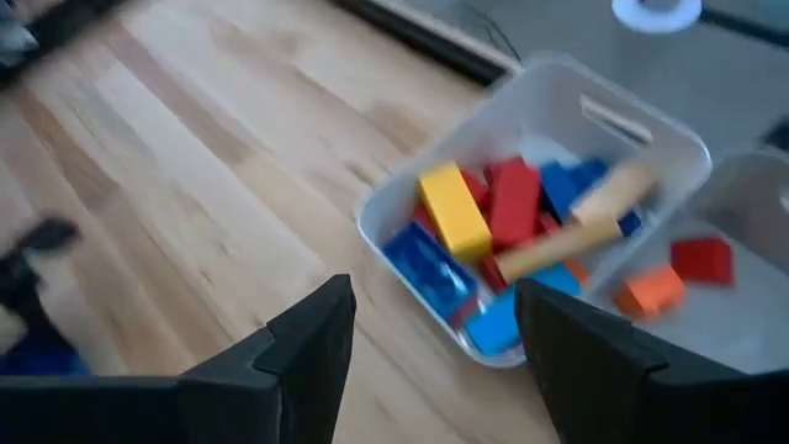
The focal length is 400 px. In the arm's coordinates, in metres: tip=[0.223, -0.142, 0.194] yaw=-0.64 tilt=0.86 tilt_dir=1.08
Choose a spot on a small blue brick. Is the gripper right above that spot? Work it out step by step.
Small blue brick: pixel (439, 278)
Spot straight below the gripper: (462, 380)
Gap right in the picture ≈ -0.009 m
Gap up in the picture ≈ 0.057 m
Picture right, in the arm's axes = (cos(yaw), sin(yaw)) = (cos(-0.64), sin(-0.64)) = (0.802, -0.597)
Picture up, in the arm's axes = (-sin(yaw), cos(yaw)) = (0.597, 0.802)
Move = gap right · picture right + gap up · picture up = -0.009 · (0.802, -0.597) + 0.057 · (0.597, 0.802) = (0.027, 0.051) m
New position = tip + move = (0.223, -0.142) + (0.027, 0.051) = (0.250, -0.091) m
Length of the move = √(0.027² + 0.051²) = 0.058 m
Lined up (within 0.02 m)? 0.058 ≥ 0.02, so no
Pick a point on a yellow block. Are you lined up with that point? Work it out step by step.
Yellow block: pixel (459, 220)
Spot straight below the gripper: (462, 380)
Gap right in the picture ≈ 0.007 m
Gap up in the picture ≈ 0.095 m
Picture right, in the arm's axes = (cos(yaw), sin(yaw)) = (cos(-0.64), sin(-0.64)) = (0.802, -0.597)
Picture up, in the arm's axes = (-sin(yaw), cos(yaw)) = (0.597, 0.802)
Move = gap right · picture right + gap up · picture up = 0.007 · (0.802, -0.597) + 0.095 · (0.597, 0.802) = (0.062, 0.072) m
New position = tip + move = (0.223, -0.142) + (0.062, 0.072) = (0.285, -0.070) m
Length of the move = √(0.062² + 0.072²) = 0.095 m
Lined up (within 0.02 m)? 0.095 ≥ 0.02, so no
